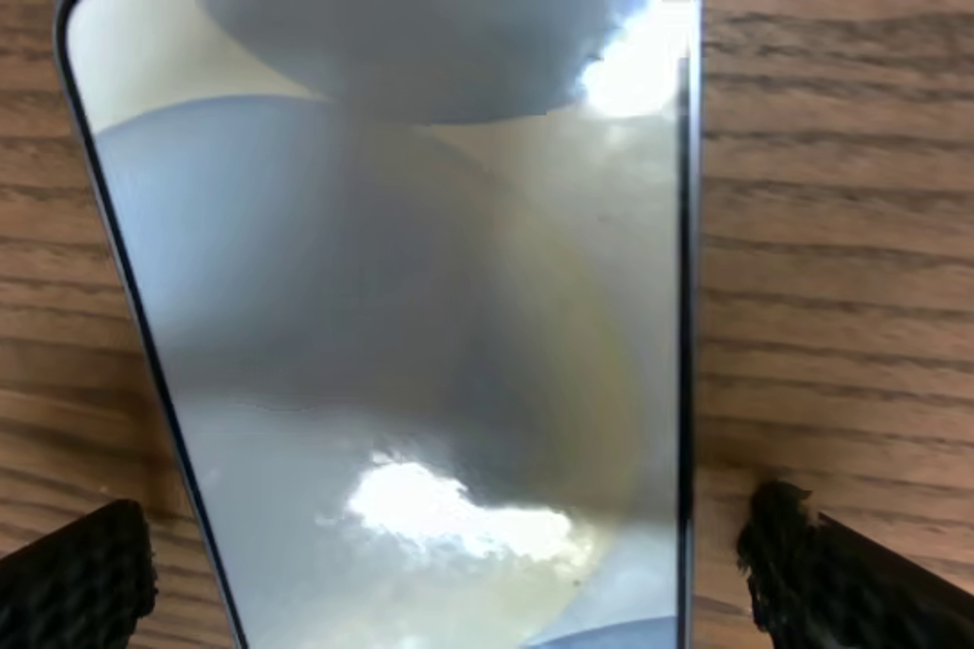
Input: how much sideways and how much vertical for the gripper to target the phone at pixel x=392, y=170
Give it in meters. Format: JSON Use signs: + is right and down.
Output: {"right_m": -0.004, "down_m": -0.057}
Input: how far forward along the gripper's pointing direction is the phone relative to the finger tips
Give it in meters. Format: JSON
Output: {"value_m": 0.006}
